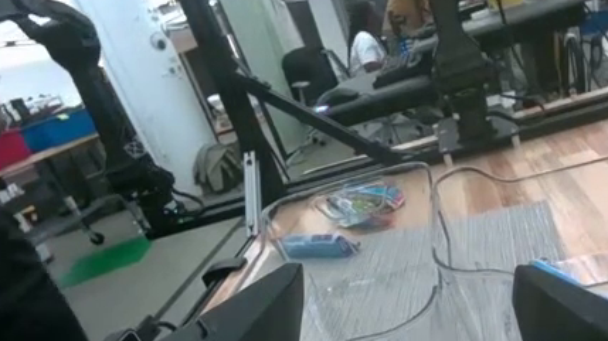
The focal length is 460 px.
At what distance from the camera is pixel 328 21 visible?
13.472 ft

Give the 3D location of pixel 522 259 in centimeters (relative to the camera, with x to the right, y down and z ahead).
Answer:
(20.6, 8.4, 40.9)

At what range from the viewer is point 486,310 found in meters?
0.363

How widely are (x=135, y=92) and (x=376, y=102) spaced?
3510 millimetres

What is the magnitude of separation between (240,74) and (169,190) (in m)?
0.296

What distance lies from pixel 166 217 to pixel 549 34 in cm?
114.2

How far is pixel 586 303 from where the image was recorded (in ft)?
0.245

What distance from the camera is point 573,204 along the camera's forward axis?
1.526ft

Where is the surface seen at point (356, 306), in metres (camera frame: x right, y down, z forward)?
(0.052, 0.135, 0.447)

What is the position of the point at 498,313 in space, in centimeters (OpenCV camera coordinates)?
(15.9, 11.8, 35.5)

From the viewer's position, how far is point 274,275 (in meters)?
0.098

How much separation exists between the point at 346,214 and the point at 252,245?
15.0cm

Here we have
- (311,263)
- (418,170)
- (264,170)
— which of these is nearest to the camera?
(311,263)

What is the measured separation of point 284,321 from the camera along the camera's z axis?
87 millimetres

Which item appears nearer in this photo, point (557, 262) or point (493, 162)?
point (557, 262)

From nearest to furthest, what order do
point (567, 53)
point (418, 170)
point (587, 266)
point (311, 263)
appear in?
point (587, 266), point (311, 263), point (418, 170), point (567, 53)

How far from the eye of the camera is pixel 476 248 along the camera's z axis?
0.458m

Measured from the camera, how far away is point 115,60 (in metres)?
4.220

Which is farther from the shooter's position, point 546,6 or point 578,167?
point 546,6

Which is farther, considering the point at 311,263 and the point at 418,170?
the point at 418,170

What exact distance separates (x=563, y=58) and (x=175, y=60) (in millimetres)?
3714

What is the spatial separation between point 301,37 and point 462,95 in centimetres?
351.3

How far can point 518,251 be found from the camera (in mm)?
427
